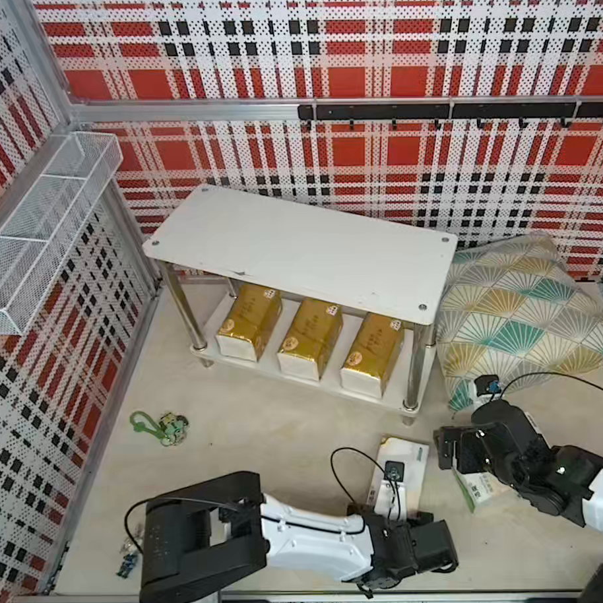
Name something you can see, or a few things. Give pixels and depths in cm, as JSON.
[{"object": "green figure keychain", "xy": [171, 429], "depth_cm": 95.4}, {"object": "white wire mesh basket", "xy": [1, 295], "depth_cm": 69.4}, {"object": "small blue sensor module", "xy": [130, 546], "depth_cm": 47.9}, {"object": "white two-tier shelf", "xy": [344, 305], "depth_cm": 74.3}, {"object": "green gold patterned cushion", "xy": [513, 309], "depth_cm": 95.3}]
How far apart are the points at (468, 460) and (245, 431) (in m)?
0.46
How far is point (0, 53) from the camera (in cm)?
76.7
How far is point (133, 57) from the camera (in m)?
0.86
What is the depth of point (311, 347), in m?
0.94
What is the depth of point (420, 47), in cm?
84.9
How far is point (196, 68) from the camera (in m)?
0.87
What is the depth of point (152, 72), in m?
0.87
